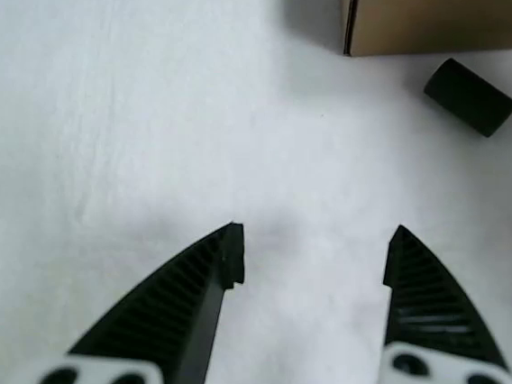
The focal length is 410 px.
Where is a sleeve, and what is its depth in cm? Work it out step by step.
Position in the image: (471, 96)
Opposite edges: (434, 73), (504, 122)
Size in the image = √((504 - 434)² + (122 - 73)²) = 85 px
Real size ≈ 3.6 cm
Distance = focal length · real size / size in the image = 410 · 3.6 / 85 = 17.4 cm
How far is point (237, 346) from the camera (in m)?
0.163
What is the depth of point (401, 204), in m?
0.177
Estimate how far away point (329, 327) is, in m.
0.163
